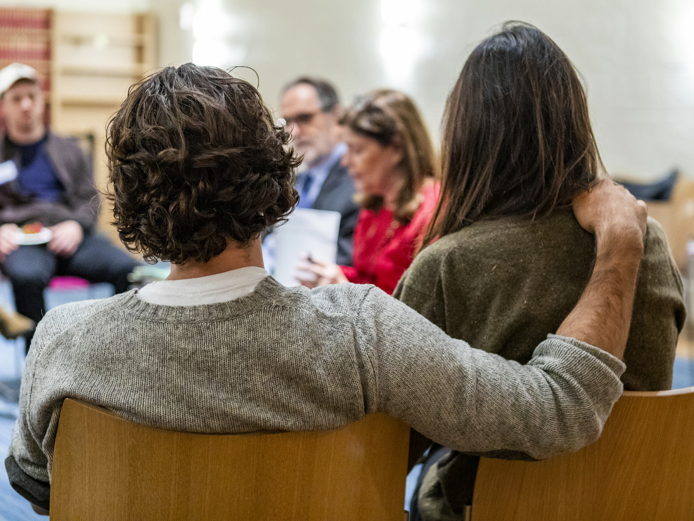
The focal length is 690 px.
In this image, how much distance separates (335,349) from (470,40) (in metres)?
4.53

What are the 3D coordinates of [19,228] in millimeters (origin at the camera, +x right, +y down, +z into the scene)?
(-1759, -174, 3716)

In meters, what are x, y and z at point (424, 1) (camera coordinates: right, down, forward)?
(0.60, -1.98, 5.32)

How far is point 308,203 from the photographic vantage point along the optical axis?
332 centimetres

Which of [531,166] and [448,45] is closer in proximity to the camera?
[531,166]

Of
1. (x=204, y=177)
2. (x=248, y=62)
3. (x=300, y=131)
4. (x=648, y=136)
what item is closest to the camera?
(x=204, y=177)

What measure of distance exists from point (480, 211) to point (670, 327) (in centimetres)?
37

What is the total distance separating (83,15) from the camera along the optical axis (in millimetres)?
7909

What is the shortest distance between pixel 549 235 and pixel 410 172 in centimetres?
125

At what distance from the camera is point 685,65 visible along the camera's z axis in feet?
13.6

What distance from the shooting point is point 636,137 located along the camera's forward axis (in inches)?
173

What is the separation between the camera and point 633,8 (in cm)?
424

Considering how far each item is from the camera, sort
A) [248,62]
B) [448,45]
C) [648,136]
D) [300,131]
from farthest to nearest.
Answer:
[248,62] → [448,45] → [648,136] → [300,131]

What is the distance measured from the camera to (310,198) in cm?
334

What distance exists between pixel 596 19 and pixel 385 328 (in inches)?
162

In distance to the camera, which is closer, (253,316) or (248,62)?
(253,316)

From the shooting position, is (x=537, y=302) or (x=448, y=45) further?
(x=448, y=45)

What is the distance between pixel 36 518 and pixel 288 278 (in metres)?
1.19

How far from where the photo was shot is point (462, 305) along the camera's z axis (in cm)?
116

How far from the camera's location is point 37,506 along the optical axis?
104 centimetres

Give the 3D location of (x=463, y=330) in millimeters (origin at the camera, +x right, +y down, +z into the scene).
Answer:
(196, 118, 1176)

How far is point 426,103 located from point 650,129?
168 centimetres

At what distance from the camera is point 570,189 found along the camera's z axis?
1173mm
